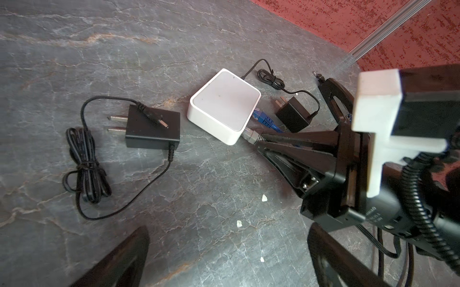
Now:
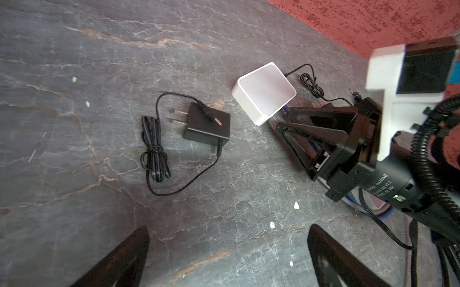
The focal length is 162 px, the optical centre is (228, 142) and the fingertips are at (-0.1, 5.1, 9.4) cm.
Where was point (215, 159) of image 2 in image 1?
[167, 164]
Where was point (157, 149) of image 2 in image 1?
[88, 165]
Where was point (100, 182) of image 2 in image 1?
[13, 218]
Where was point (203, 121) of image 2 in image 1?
[146, 125]
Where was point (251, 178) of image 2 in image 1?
[212, 178]
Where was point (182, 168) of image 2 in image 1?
[128, 181]
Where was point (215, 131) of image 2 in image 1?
[162, 134]
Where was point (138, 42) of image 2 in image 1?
[61, 41]
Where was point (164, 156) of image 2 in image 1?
[101, 172]
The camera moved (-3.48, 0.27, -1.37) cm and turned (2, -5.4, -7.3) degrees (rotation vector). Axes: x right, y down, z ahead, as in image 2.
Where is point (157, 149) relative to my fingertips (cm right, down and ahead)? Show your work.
Match in image 1: (88, 165)
Lens distortion: small
Without the rotation = (88, 165) rotated by (-2, 5.4, 7.3) degrees = (110, 153)
Disparity in x = 110 - 157 = -47 px
Pixels from centre = 110 - 228 = -118 px
Depth = (focal length × move right - pixels from centre × move ahead) / disparity = (162 × (-3.48) - (-118) × (-1.37)) / (-47) = (-563.76 - 161.66) / (-47) = -725.42 / (-47) = 15.4 cm
Right of the camera = (x - centre x) × depth / focal length = (157 - 228) × 15.4 / 162 = -6.7 cm
Down from the camera = (y - centre y) × depth / focal length = (149 - 142) × 15.4 / 162 = 0.7 cm
From the fingertips = (right, down, depth) - fingertips = (-6.7, 0.7, 15.4) - (-0.1, 5.1, 9.4) = (-6.6, -4.4, 6.0) cm
Between the fingers? no
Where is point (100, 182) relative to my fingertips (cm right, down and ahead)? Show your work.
Match in image 1: (13, 218)
Lens distortion: small
Without the rotation = (13, 218) rotated by (-2, 5.4, 7.3) degrees = (41, 192)
Disparity in x = 41 - 100 = -59 px
Pixels from centre = 41 - 228 = -187 px
Depth = (focal length × move right - pixels from centre × move ahead) / disparity = (162 × (-3.48) - (-187) × (-1.37)) / (-59) = (-563.76 - 256.19) / (-59) = -819.95 / (-59) = 13.9 cm
Right of the camera ≈ -11.0 cm
Down from the camera ≈ 3.2 cm
From the fingertips = (right, down, depth) - fingertips = (-11.0, 3.2, 13.9) - (-0.1, 5.1, 9.4) = (-10.9, -1.9, 4.5) cm
Between the fingers? no
